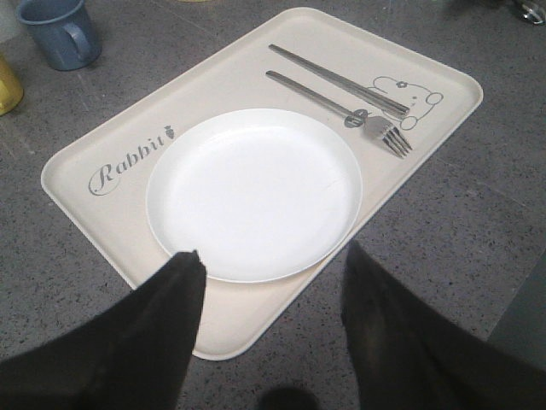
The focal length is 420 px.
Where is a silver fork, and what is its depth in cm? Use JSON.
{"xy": [378, 127], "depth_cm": 41.0}
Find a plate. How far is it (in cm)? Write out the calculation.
Pixel: (257, 190)
Opposite edges: (147, 195), (362, 195)
Size in the image = 362 - 147 = 215 px
Physical size ≈ 18.2 cm
Distance = focal length · physical size / size in the image = 420 · 18.2 / 215 = 35.6 cm
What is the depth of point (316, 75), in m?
0.471
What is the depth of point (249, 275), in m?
0.321
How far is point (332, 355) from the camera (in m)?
0.289
